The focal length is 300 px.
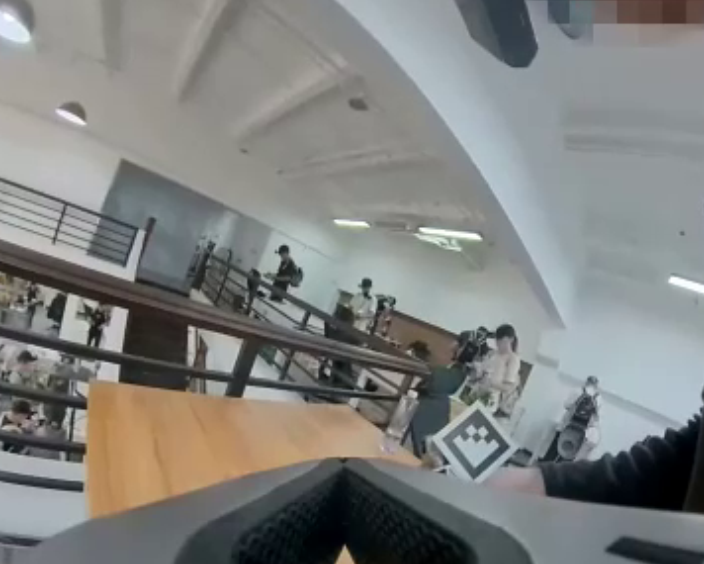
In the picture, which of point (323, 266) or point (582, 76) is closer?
point (582, 76)

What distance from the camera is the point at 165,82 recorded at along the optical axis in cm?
365.3

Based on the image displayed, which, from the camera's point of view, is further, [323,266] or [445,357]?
[323,266]

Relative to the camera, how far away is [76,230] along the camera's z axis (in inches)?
145.55

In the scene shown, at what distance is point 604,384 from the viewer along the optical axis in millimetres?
2848

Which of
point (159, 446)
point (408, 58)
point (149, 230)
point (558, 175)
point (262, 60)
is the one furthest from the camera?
point (149, 230)

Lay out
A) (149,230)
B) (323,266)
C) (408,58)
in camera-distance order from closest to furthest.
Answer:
(408,58) < (149,230) < (323,266)

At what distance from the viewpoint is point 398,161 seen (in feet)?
12.550

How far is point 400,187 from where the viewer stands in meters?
4.503

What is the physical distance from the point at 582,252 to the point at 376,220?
3.259 metres

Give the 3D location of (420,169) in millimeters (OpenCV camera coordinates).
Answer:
(892, -1496, 3825)

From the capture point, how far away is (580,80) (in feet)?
5.281

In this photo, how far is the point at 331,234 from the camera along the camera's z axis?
6.337 m

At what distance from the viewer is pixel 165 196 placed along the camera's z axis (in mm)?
4610

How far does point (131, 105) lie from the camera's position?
3730 mm

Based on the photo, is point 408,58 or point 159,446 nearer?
point 159,446

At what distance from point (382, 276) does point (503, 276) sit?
2.213 m

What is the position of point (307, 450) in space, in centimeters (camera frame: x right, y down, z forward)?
(-11.5, 43.1, 68.9)

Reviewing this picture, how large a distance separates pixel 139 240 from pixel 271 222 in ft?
8.003

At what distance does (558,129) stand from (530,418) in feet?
10.791

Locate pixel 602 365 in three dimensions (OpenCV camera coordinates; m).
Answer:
(3.072, 0.940, 2.949)

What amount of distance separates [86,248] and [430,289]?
569.1 cm

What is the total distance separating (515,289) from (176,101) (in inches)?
236.98
